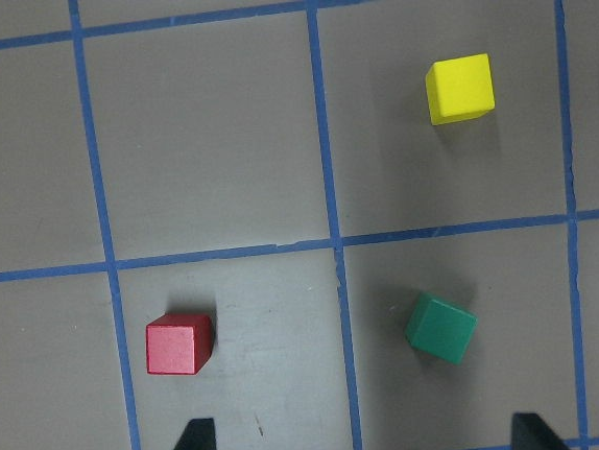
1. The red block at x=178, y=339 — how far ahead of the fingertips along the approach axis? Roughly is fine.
Approximately 0.30 m
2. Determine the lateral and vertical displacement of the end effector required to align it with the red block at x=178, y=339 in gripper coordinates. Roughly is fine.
Left: 0.15 m / down: 0.06 m
